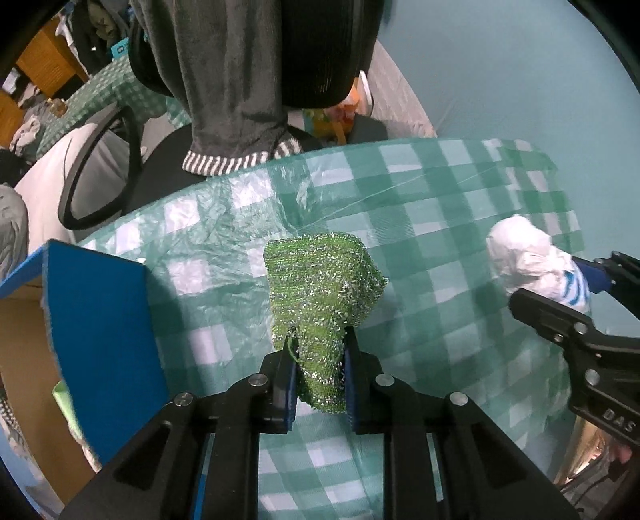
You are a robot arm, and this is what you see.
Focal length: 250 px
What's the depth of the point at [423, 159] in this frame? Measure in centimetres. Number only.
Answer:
20.5
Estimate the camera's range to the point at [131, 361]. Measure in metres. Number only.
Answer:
0.137
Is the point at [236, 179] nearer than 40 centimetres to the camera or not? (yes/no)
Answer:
yes
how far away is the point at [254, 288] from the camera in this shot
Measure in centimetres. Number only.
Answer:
18.7
